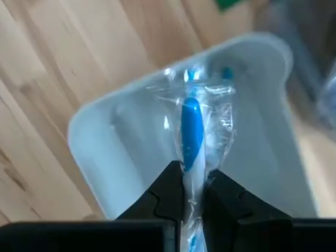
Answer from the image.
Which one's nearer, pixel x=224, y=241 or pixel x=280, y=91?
pixel x=224, y=241
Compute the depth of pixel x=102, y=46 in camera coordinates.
Roughly 20.9 centimetres from the viewpoint.
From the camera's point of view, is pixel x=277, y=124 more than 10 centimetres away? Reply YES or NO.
YES
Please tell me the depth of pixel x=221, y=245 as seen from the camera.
Close to 6.7 centimetres.
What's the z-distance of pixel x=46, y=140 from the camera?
Roughly 23.2 centimetres.
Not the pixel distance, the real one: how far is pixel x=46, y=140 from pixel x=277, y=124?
~21.8 centimetres
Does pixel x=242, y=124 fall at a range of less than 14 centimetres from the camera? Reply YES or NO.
NO
